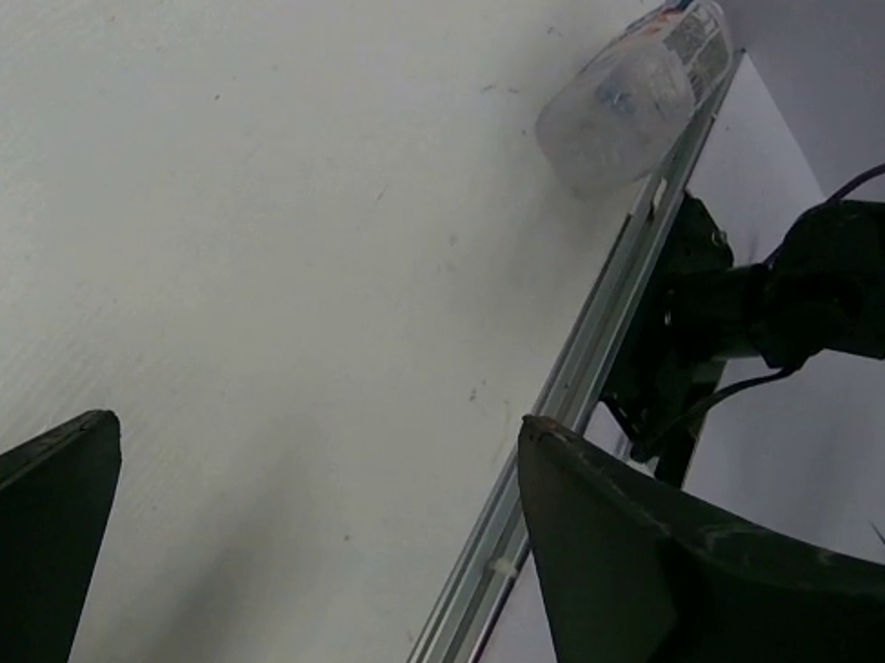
Question: How much lateral travel brings the tool tip in line with the bottle seen at (611, 126) in centimeters?
Answer: The left-right offset of the bottle seen at (611, 126) with respect to the end effector is 16.9 cm right.

Question: So how far away from us is the bottle seen at (611, 126) in this picture in centimeters?
Answer: The camera sees the bottle seen at (611, 126) at a depth of 43.5 cm.

